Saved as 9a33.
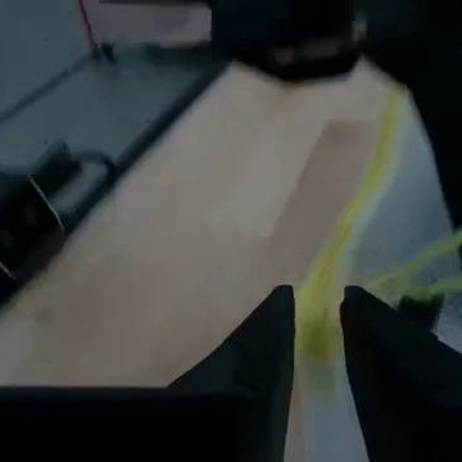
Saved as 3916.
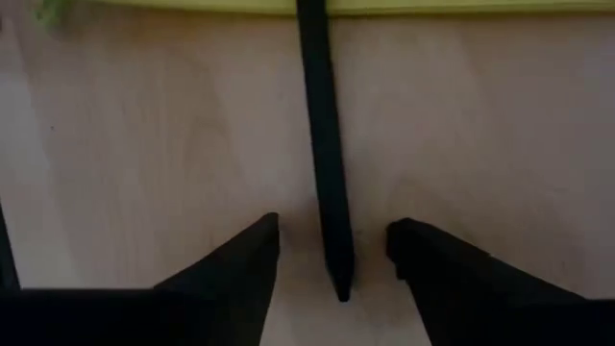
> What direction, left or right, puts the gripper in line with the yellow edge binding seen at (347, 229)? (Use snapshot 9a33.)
right
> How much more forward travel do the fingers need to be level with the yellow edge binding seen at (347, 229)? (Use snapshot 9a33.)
I'd say 13.1cm.
